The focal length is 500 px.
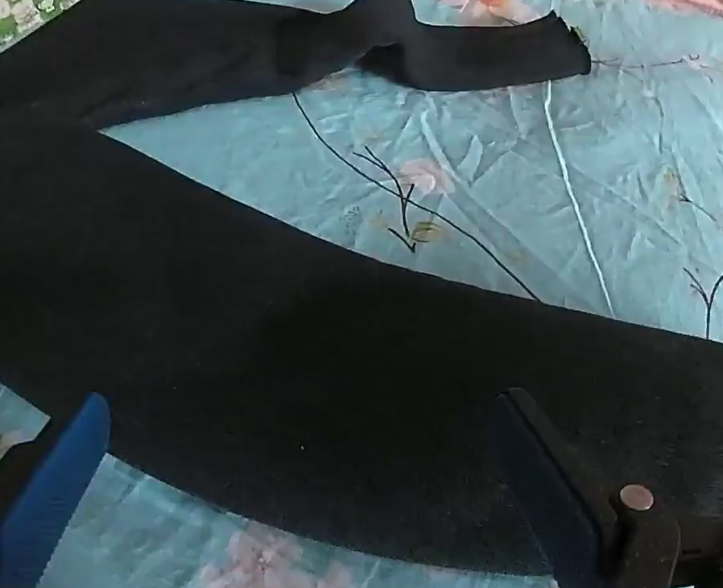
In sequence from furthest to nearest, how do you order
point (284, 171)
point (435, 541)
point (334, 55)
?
point (334, 55) → point (284, 171) → point (435, 541)

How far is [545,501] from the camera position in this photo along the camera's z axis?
0.088 metres

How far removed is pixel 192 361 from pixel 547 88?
0.985ft

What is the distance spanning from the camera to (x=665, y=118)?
0.292 metres

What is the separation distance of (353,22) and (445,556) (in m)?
0.329

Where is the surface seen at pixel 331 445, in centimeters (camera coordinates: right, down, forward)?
(-0.9, 5.2, 16.4)

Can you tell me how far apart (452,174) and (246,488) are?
0.192 metres

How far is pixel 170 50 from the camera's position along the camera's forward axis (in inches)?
13.06

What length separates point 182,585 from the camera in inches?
5.28

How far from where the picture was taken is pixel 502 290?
0.689 ft

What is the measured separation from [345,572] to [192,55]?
358 millimetres

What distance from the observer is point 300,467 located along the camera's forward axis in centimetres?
16.0

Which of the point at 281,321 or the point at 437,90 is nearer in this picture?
the point at 281,321

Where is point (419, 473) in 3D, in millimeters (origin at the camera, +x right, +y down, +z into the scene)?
(20, 59, 157)

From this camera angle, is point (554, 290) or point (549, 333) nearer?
point (549, 333)

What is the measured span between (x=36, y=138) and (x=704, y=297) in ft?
1.281

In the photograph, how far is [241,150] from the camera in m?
0.279

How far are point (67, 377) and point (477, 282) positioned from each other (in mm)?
180

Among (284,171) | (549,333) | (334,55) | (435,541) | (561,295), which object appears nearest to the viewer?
(435,541)

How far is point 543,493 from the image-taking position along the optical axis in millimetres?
90

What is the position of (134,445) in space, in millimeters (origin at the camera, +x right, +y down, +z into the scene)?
(-82, 58, 163)

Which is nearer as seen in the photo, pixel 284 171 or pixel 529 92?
pixel 284 171

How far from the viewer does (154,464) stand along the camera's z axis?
16.0cm
